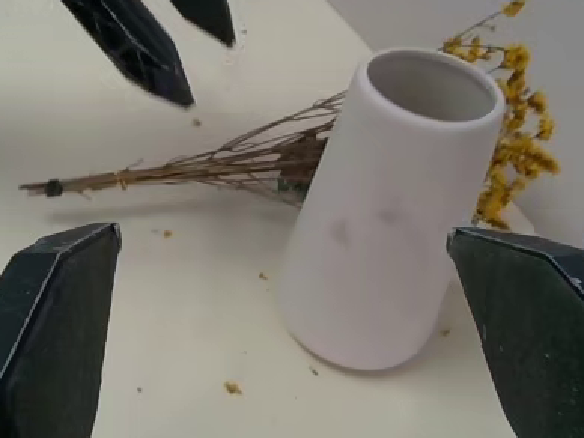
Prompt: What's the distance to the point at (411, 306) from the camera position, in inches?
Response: 10.4 in

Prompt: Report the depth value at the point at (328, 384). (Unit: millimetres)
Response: 285 mm

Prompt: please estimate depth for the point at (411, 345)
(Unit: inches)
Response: 11.2 in

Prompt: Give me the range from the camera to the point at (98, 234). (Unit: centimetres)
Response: 8.9 cm

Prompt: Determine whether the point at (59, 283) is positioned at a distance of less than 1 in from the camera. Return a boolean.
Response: false

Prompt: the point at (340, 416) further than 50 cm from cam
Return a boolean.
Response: false

